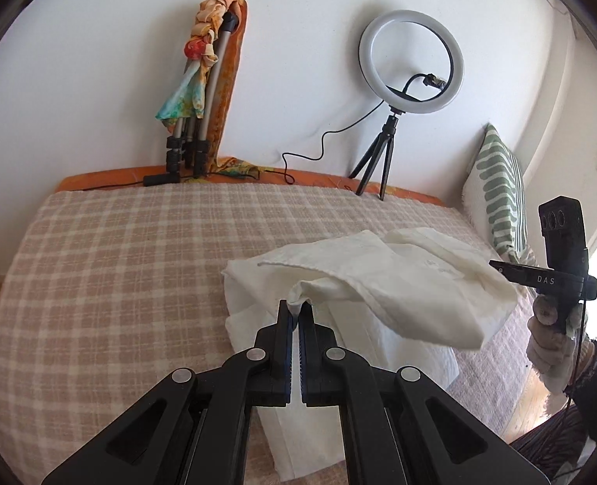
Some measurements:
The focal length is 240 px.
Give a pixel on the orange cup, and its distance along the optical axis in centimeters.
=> no orange cup visible
